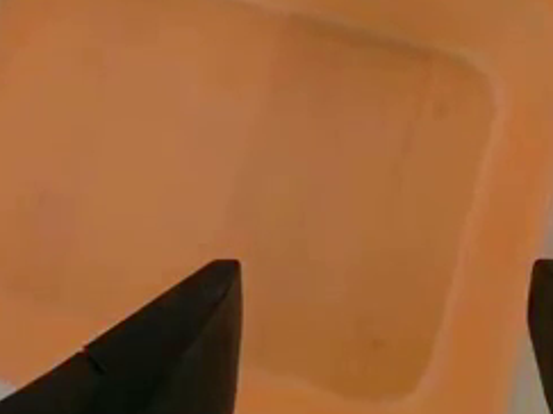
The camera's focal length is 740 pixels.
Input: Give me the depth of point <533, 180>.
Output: 16cm
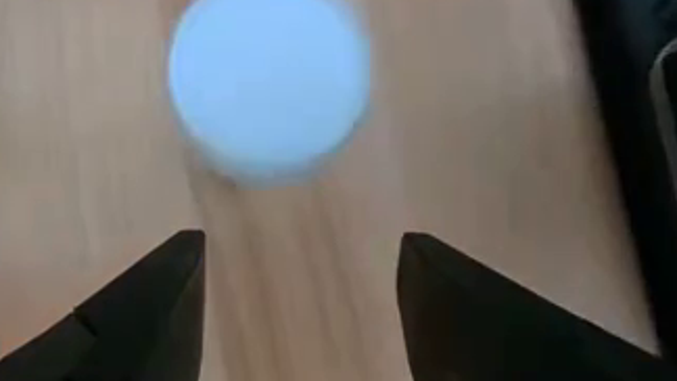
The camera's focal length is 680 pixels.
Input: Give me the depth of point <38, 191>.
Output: 14cm
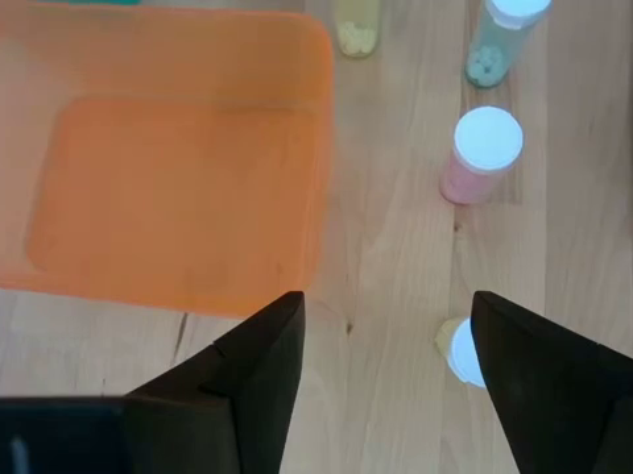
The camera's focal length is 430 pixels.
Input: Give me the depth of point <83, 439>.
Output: 4cm
